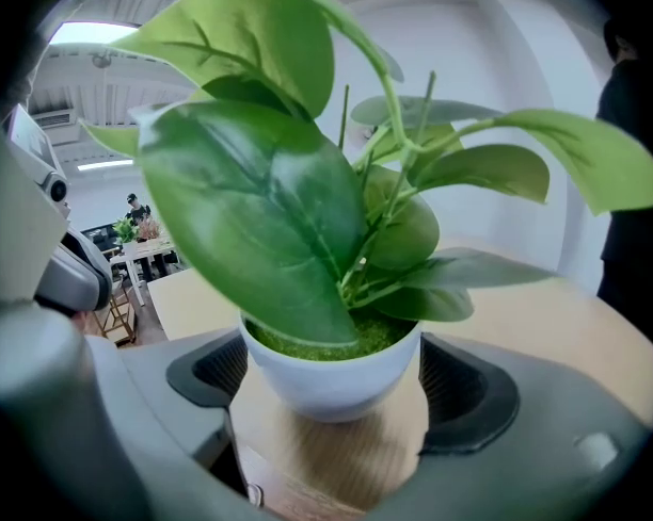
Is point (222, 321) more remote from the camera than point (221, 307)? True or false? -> False.
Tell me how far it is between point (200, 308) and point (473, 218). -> distance from point (200, 308) to point (473, 218) is roughly 43 inches
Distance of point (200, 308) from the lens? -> By my estimate, point (200, 308) is 8 inches from the camera.
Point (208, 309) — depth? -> Point (208, 309) appears at a camera distance of 8 inches.
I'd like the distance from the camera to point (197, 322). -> The camera is separated from point (197, 322) by 7 inches.
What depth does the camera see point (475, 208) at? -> The camera depth at point (475, 208) is 25 inches.
